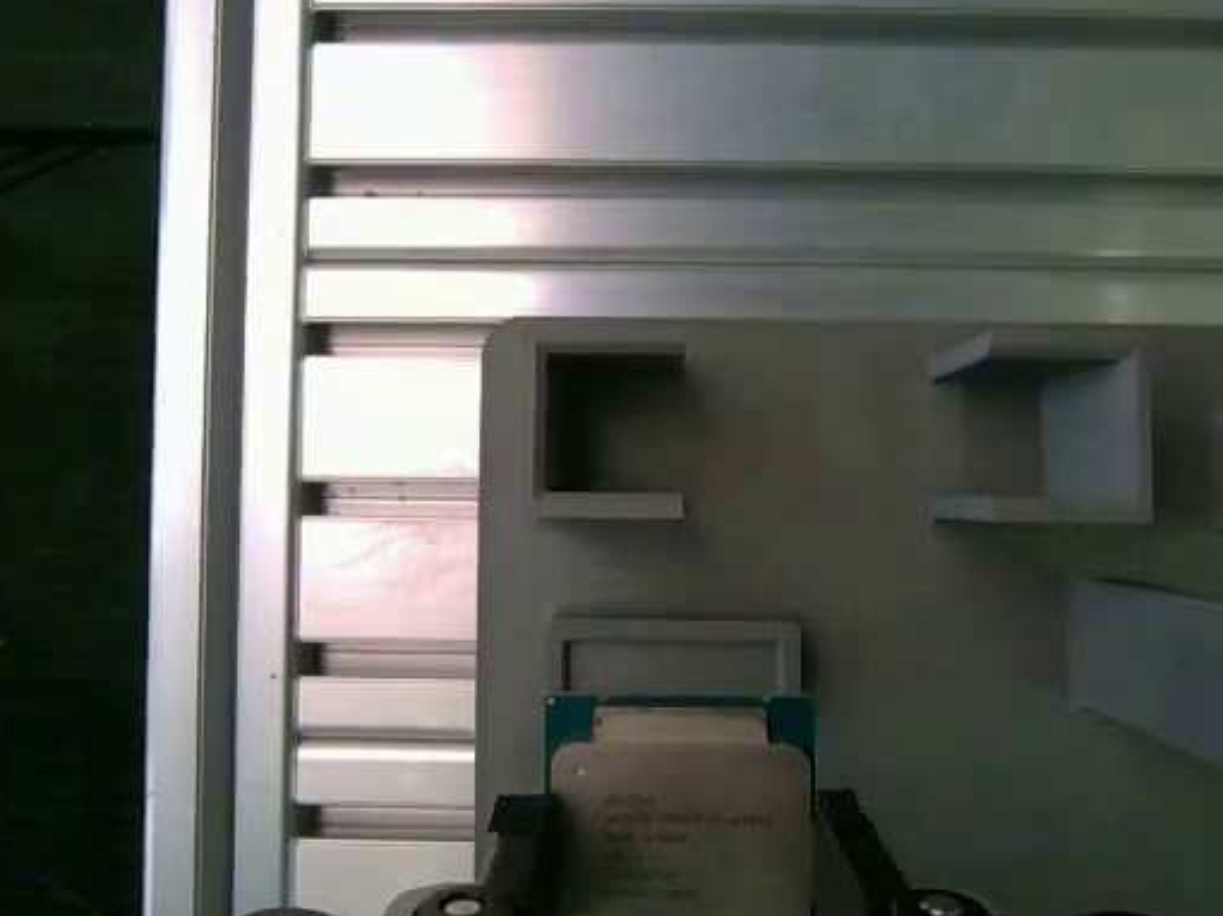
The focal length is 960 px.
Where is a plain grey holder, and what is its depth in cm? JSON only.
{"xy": [1056, 401], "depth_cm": 22.0}
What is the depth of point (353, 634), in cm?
23.5
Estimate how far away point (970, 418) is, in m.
0.228
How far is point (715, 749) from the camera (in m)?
0.152
